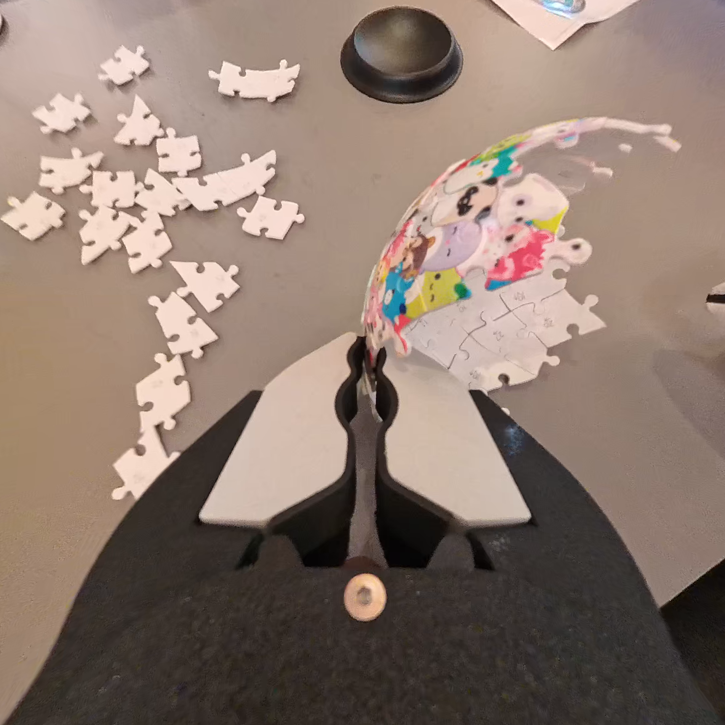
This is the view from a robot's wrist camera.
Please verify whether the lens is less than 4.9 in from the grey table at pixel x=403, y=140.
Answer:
no
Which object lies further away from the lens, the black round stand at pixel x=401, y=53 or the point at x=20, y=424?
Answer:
black round stand at pixel x=401, y=53
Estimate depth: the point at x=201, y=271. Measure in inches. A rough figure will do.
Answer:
8
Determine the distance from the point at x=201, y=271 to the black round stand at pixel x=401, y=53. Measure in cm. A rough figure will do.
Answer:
21
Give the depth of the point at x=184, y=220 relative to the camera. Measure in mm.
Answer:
217
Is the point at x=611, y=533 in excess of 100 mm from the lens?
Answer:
no
